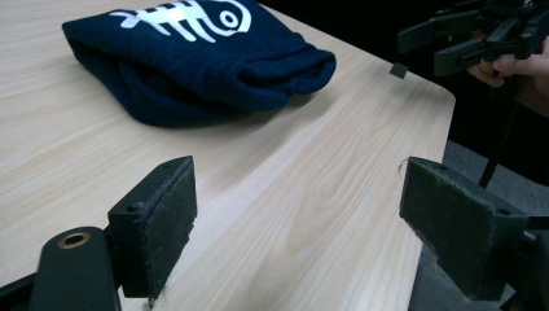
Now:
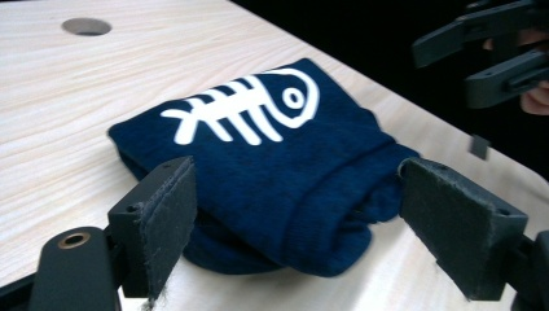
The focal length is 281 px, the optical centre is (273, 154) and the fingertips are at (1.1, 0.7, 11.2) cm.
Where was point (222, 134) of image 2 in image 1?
[162, 31]
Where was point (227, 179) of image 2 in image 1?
[167, 53]
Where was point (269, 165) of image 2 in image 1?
[202, 51]
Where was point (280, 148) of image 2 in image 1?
[213, 45]
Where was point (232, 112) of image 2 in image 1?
[172, 20]
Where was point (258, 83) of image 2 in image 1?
[196, 4]
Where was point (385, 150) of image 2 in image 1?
[305, 52]
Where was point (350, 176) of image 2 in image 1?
[272, 63]
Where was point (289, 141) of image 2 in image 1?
[221, 42]
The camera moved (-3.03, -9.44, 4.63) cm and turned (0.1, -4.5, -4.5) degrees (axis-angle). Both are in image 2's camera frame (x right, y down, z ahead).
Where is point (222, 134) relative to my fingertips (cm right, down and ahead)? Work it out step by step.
In image 1: (162, 31)
Lens distortion: small
Corrected for the turn = (162, 31) rotated by (-0.1, 4.5, 4.5) degrees = (196, 27)
Shift in y = 27 - 134 = -107 px
Pixels from centre = 27 - 154 = -127 px
Depth = (focal length * move down - pixels from centre * move ahead) / shift = (281 * (-9.44) - (-127) * 4.63) / (-107) = (-2652.64 - (-588.01)) / (-107) = -2064.63 / (-107) = 19.3 cm
Right of the camera = (x - centre x) * depth / focal length = (222 - 273) * 19.3 / 281 = -3.5 cm
Down from the camera = (y - centre y) * depth / focal length = (134 - 154) * 19.3 / 281 = -1.4 cm
From the fingertips = (right, down, depth) - fingertips = (-3.5, -1.4, 19.3) - (1.1, 0.7, 11.2) = (-4.6, -2.1, 8.1) cm
Between the fingers? no
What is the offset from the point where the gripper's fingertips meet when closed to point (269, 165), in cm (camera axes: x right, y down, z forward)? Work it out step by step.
In image 1: (202, 51)
Lens distortion: small
Corrected for the turn = (202, 51) rotated by (-0.1, 4.5, 4.5) degrees = (233, 49)
Shift in y = 49 - 165 = -116 px
Pixels from centre = 49 - 154 = -105 px
Depth = (focal length * move down - pixels from centre * move ahead) / shift = (281 * (-9.44) - (-105) * 4.63) / (-116) = (-2652.64 - (-486.15)) / (-116) = -2166.49 / (-116) = 18.7 cm
Right of the camera = (x - centre x) * depth / focal length = (269 - 273) * 18.7 / 281 = -0.3 cm
Down from the camera = (y - centre y) * depth / focal length = (165 - 154) * 18.7 / 281 = 0.7 cm
From the fingertips = (right, down, depth) - fingertips = (-0.3, 0.7, 18.7) - (1.1, 0.7, 11.2) = (-1.4, 0.0, 7.5) cm
Between the fingers? no
